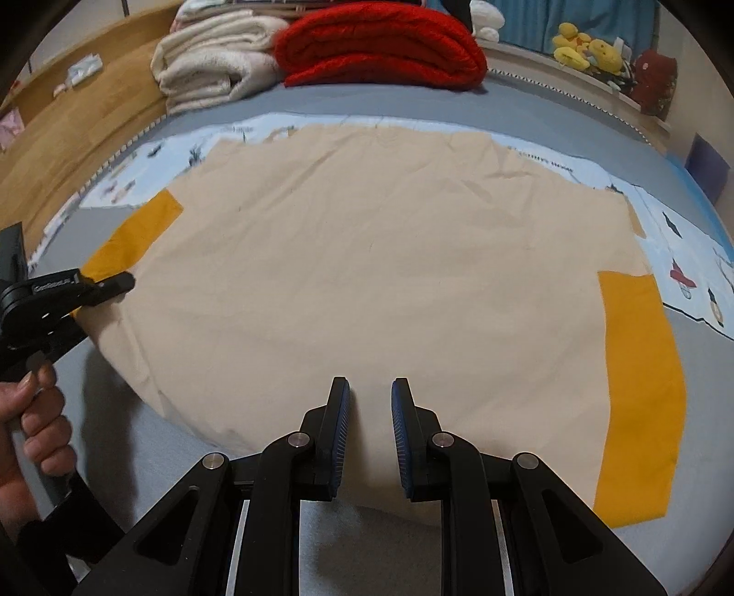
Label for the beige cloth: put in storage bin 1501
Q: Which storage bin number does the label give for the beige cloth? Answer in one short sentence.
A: The label gives storage bin 1501.
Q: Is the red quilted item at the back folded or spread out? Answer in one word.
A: Folded
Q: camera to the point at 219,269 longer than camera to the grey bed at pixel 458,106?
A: No.
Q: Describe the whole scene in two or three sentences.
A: A large beige cloth with mustard-yellow patches at its sides is spread over a grey padded surface, with a pale printed strip showing behind it. A hand on the left holds a black gripping tool at the cloth's edge, and another black gripper is in the foreground. Bulky red and cream textiles and some soft toys sit at the back.
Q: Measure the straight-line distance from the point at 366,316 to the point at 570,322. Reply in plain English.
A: My estimate is 13.3 centimeters.
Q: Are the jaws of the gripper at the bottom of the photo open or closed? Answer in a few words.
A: They are open.
